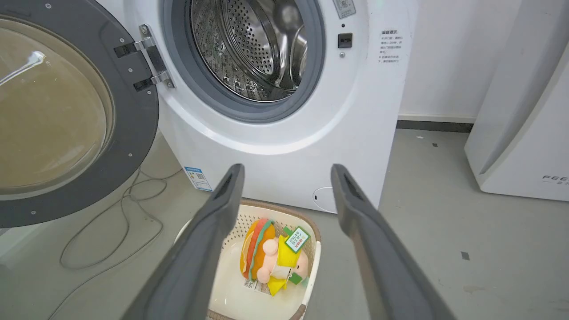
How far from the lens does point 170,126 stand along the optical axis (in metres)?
0.604

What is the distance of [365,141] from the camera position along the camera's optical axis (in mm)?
438

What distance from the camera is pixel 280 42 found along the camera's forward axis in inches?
29.21

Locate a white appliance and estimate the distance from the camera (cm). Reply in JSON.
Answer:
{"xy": [524, 133], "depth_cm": 47.4}

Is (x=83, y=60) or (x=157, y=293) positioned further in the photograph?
(x=83, y=60)

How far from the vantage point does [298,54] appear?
745 mm

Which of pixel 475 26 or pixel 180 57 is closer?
pixel 180 57

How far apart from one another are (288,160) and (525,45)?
59.3 cm

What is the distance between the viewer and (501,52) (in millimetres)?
646

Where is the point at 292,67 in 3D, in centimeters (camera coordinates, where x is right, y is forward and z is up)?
(3.4, 78.5, 32.2)

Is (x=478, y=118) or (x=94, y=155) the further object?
(x=478, y=118)

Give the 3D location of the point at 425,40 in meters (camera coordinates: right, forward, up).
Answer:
(0.462, 0.697, 0.380)

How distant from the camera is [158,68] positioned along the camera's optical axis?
0.495 meters

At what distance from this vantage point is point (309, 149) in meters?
0.496

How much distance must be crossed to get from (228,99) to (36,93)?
0.346 metres

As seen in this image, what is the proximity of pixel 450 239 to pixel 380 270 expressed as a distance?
660mm

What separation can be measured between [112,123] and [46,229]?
2.384 ft

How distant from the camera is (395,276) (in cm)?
6.1
